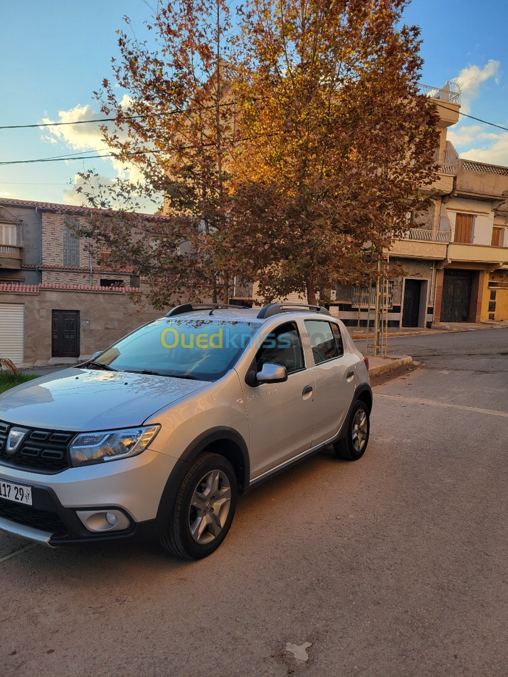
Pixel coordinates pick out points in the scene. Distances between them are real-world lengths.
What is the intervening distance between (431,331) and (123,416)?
2367 centimetres

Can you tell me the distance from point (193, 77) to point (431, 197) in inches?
215

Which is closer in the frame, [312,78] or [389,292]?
[312,78]

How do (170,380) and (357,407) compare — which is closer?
(170,380)

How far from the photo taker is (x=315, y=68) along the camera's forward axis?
9.27m

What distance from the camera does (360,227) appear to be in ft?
31.0

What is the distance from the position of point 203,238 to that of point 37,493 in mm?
6445

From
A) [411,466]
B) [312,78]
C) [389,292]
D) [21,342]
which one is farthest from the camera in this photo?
[21,342]

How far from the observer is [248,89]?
9.64 meters

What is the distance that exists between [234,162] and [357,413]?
255 inches

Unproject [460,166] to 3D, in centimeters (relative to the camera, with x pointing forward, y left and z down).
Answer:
(2631, -1099, -915)

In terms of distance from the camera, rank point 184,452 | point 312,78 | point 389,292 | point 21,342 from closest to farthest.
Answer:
point 184,452 < point 312,78 < point 389,292 < point 21,342

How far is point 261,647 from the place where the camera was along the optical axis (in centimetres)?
242

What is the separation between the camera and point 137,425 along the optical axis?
2.85m

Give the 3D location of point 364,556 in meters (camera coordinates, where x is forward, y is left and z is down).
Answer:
(3.34, -0.75, 1.47)

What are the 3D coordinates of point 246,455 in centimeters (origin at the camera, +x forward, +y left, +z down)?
(354, 6, 84)

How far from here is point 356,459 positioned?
5453 millimetres

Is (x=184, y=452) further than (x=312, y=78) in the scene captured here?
No

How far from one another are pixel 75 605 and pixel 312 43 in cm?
1001

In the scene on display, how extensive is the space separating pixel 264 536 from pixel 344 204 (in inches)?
270

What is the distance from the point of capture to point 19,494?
9.27 ft

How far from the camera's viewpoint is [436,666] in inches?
91.5

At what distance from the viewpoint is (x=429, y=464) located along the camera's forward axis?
5332 mm
